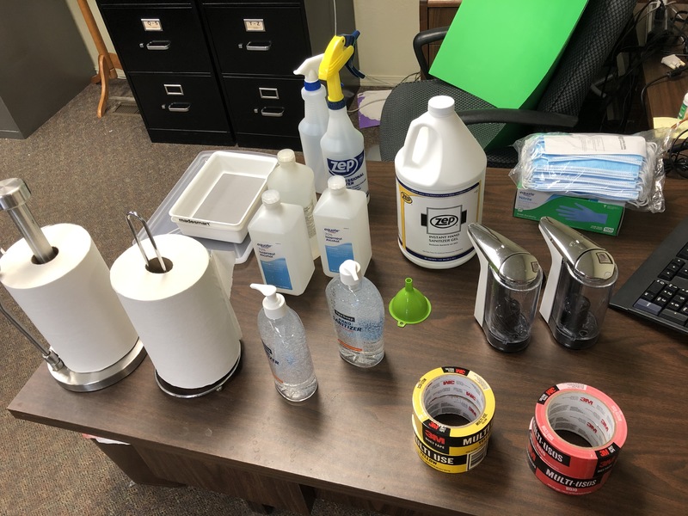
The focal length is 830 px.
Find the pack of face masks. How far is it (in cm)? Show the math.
Location: (592, 166)
Edges: (519, 159), (662, 175)
Apparent span = sqrt((662 - 519)**2 + (175 - 159)**2) = 144 px
True span ~ 24.1 cm
Depth = focal length * true span / apparent span = 830 * 24.1 / 144 = 138.9 cm
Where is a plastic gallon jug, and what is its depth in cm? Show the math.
Location: (439, 187)
Edges: (435, 267), (442, 95)
Apparent span = sqrt((442 - 435)**2 + (267 - 95)**2) = 172 px
True span ~ 26.8 cm
Depth = focal length * true span / apparent span = 830 * 26.8 / 172 = 129.3 cm
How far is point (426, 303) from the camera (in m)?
1.35
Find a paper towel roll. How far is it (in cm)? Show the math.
Location: (179, 312)
Edges: (144, 240), (213, 383)
Apparent span = sqrt((213 - 144)**2 + (383 - 240)**2) = 159 px
True span ~ 22.3 cm
Depth = focal length * true span / apparent span = 830 * 22.3 / 159 = 116.4 cm
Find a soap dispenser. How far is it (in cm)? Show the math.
Location: (575, 285)
Edges: (568, 227), (582, 347)
Apparent span = sqrt((582 - 568)**2 + (347 - 227)**2) = 121 px
True span ~ 17.9 cm
Depth = focal length * true span / apparent span = 830 * 17.9 / 121 = 122.8 cm
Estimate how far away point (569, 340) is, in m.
1.27
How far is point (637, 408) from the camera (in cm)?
119.9
